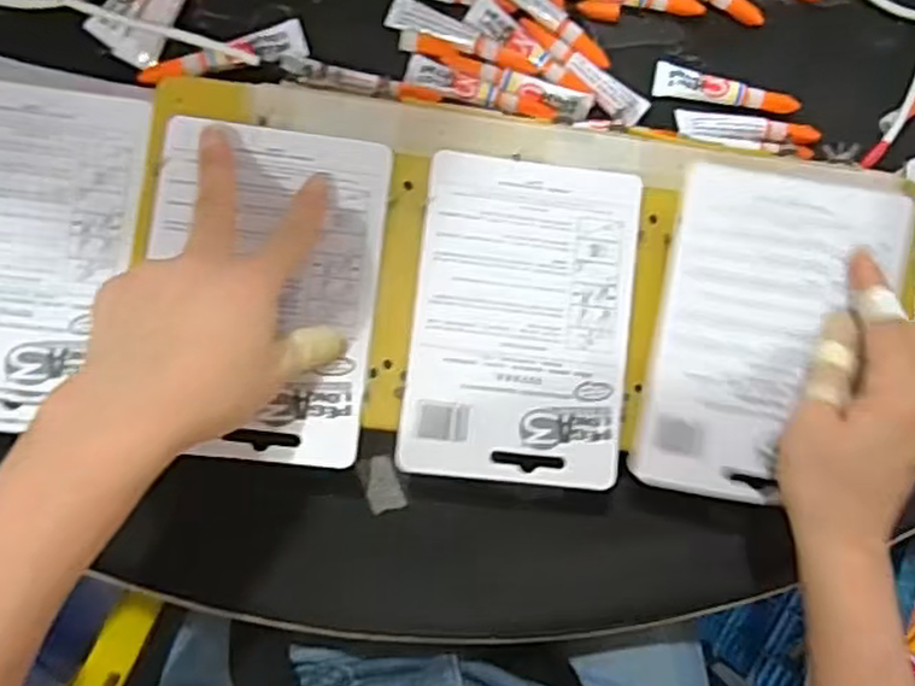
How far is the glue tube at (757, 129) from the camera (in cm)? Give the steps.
Edge pixels: (675, 122), (820, 136)
Actual size ≈ 8.6 cm
Size in pixels = √((820 − 675)² + (136 − 122)²) = 146 px
Focal length ≈ 820 px
Depth = focal length × actual size / size in pixels = 820 × 8.6 / 146 = 48.3 cm
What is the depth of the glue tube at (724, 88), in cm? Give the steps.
Edge pixels: (653, 81), (799, 102)
Actual size ≈ 8.8 cm
Size in pixels = √((799 − 653)² + (102 − 81)²) = 148 px
Depth = focal length × actual size / size in pixels = 820 × 8.8 / 148 = 48.8 cm
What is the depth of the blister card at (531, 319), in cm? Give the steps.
Edge pixels: (540, 163), (503, 482)
Actual size ≈ 16.6 cm
Size in pixels = √((540 − 503)² + (482 − 163)²) = 321 px
Depth = focal length × actual size / size in pixels = 820 × 16.6 / 321 = 42.4 cm
